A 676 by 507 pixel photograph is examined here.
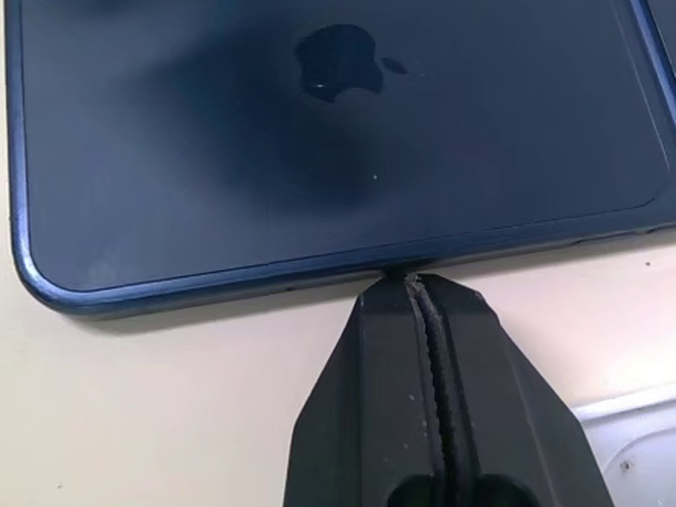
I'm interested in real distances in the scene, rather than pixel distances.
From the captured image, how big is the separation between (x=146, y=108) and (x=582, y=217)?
0.237 feet

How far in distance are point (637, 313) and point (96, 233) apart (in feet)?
0.301

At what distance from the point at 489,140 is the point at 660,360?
4.8 centimetres

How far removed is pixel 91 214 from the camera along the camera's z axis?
0.091m

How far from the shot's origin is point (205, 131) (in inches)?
3.75

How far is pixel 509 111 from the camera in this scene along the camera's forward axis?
0.100m

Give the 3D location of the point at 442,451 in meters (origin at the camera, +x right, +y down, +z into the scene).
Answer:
(0.011, 0.020, 0.061)

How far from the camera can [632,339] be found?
4.05 inches

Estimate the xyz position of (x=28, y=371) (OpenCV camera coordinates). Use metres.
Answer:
(-0.051, 0.020, 0.100)

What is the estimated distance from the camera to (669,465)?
8.9cm

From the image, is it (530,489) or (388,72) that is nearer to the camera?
(530,489)

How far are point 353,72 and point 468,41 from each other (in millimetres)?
21

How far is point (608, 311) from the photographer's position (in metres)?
0.105

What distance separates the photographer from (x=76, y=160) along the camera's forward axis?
0.307 feet

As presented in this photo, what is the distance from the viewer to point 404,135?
0.319 feet

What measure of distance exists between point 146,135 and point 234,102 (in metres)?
0.015

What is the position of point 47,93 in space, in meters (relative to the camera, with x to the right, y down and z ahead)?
(-0.046, -0.026, 0.097)

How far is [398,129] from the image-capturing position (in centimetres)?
9.8

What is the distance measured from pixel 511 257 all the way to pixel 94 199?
6.8 cm
